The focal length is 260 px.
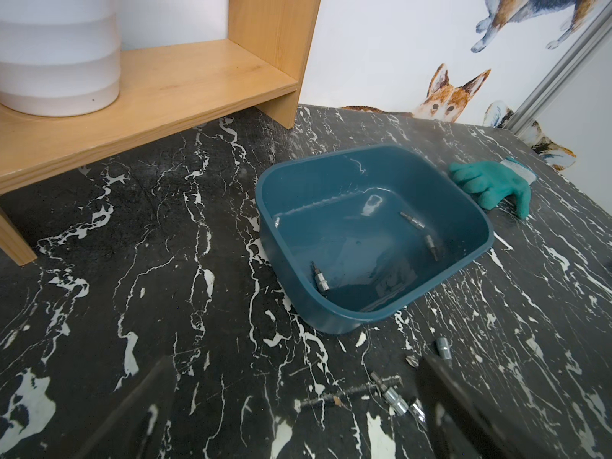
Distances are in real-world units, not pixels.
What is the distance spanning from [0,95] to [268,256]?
23.6 cm

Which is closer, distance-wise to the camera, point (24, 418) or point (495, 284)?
point (24, 418)

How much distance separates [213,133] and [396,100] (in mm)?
415

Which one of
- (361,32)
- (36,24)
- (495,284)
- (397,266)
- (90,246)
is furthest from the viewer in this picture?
(361,32)

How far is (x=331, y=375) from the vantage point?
21.4 cm

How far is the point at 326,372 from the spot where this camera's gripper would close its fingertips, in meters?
0.135

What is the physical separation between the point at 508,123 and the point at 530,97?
0.067 meters

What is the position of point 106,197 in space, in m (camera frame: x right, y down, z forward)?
(-0.207, -0.031, 0.258)

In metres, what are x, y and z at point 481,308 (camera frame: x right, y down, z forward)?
(0.198, 0.083, 0.298)

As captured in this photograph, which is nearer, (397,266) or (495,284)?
(397,266)

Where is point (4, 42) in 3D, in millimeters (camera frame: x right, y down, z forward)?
(-191, -111, 152)

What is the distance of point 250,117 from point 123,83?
0.617 ft

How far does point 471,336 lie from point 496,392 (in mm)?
47

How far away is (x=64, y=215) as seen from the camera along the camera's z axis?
235mm

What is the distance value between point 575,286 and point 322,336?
0.377 m

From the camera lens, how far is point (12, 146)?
0.575 feet

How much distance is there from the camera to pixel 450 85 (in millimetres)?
576

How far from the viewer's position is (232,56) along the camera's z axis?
0.368 meters

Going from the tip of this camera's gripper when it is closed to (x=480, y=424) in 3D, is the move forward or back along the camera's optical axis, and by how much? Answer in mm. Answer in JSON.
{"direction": "back", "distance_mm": 26}

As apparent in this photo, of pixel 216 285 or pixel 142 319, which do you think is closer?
pixel 142 319

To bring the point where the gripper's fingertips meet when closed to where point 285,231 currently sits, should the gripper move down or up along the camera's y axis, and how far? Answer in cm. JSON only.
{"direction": "up", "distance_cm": 4.7}

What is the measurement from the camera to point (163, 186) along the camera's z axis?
0.285m

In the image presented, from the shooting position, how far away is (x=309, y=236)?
0.957 feet

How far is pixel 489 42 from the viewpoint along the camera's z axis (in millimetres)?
525

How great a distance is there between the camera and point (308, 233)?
29.4cm

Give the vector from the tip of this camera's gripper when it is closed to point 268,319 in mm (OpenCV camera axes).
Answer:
(-31, 26, 132)

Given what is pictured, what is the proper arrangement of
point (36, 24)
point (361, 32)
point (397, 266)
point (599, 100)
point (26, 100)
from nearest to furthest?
point (36, 24), point (26, 100), point (397, 266), point (361, 32), point (599, 100)
